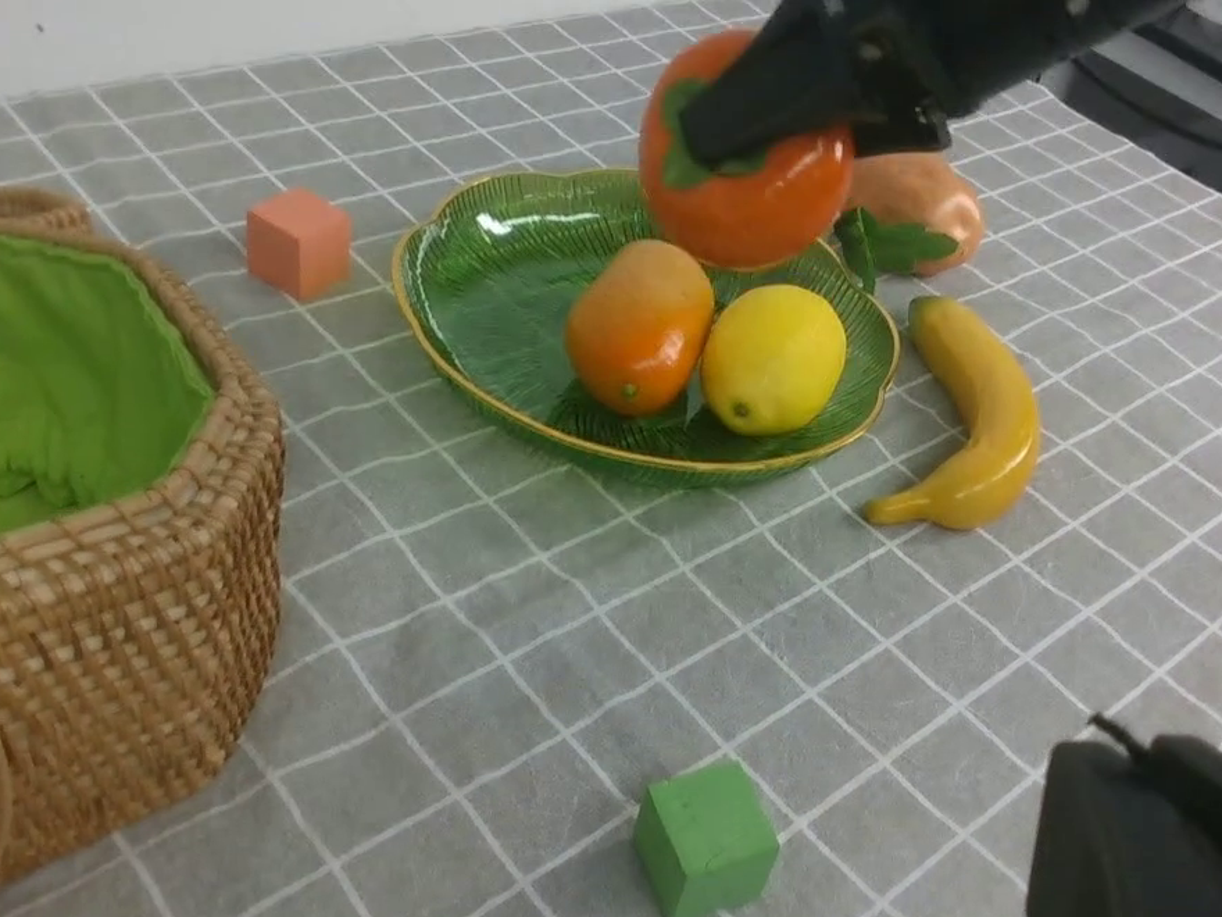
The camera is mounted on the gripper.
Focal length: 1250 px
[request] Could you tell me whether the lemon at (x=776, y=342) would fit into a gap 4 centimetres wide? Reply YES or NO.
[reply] NO.
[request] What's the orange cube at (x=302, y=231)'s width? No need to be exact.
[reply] The orange cube at (x=302, y=231): about 5 centimetres.
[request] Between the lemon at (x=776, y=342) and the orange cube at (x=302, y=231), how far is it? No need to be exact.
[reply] 24 centimetres
